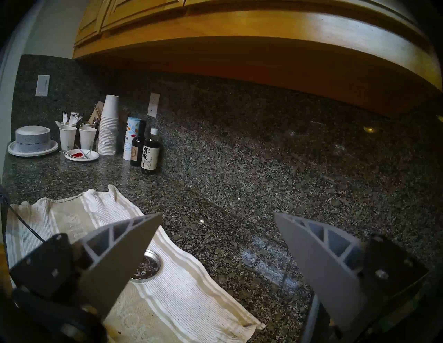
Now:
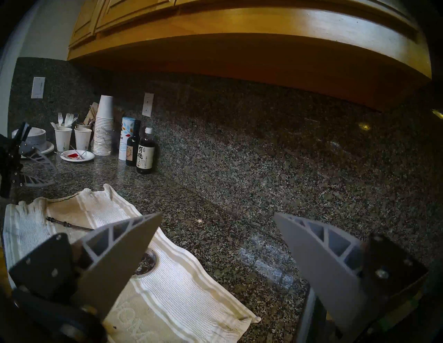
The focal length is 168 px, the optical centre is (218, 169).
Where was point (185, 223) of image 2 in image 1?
[190, 226]
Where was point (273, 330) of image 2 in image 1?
[276, 337]
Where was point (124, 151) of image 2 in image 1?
[129, 151]
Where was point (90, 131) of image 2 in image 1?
[95, 130]
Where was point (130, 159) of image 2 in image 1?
[135, 159]
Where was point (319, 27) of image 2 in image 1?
[333, 33]
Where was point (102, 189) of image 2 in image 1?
[107, 189]
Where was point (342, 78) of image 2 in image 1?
[354, 84]
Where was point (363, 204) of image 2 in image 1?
[369, 211]
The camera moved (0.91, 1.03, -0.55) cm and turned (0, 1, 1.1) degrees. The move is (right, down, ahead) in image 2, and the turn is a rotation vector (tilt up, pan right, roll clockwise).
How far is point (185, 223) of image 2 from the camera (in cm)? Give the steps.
Match in image 1: (190, 226)
Lens distortion: small
Without the rotation = (190, 226) rotated by (0, -1, -1.1) degrees = (188, 227)
Shift in y = 227 − 223 = 4 px, too small to triangulate
Estimated depth ≈ 50.5 cm
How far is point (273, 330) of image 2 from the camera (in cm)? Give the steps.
Match in image 1: (276, 337)
Lens distortion: too large to triangulate
Estimated depth ≈ 25.5 cm
